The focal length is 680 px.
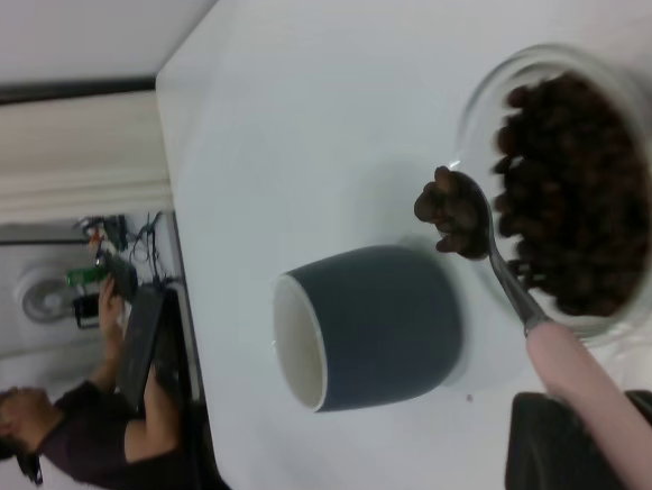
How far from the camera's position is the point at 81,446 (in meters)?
1.969

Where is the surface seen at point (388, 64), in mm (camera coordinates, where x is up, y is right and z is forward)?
(107, 37, 410)

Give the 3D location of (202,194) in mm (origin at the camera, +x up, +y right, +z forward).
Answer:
(62, -152, 841)

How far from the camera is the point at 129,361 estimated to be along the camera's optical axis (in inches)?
61.17

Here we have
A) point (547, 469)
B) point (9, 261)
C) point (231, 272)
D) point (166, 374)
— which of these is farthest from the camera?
point (9, 261)

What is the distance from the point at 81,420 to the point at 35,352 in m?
0.770

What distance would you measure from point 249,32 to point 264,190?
0.462 ft

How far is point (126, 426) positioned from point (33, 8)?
4.812ft

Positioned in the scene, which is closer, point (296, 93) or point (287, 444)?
point (296, 93)

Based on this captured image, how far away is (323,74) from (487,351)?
23.2cm

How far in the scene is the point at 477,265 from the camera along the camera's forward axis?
0.364 m

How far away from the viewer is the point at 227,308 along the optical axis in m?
0.825

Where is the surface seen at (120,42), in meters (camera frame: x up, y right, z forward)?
(0.239, -0.242, 0.813)

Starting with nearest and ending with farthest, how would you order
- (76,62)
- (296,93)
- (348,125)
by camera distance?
1. (348,125)
2. (296,93)
3. (76,62)

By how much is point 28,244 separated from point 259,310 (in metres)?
2.104

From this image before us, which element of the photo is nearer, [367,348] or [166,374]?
[367,348]

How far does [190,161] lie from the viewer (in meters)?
0.870

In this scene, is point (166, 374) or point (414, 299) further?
point (166, 374)

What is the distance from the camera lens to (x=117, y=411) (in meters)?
2.018

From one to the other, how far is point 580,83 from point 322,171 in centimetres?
32.2

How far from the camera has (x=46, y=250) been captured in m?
2.621

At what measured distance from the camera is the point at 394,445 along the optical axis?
487 millimetres

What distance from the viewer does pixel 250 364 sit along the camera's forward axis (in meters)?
0.775
